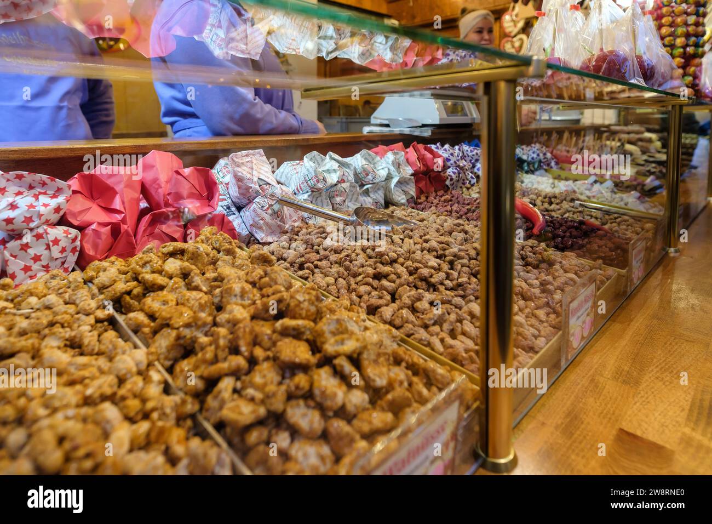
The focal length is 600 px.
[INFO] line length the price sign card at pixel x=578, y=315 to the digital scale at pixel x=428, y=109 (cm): 97
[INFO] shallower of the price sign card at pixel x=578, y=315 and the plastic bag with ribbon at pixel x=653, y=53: price sign card
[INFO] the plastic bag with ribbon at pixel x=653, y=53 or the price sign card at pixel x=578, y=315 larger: plastic bag with ribbon
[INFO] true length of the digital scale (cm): 29
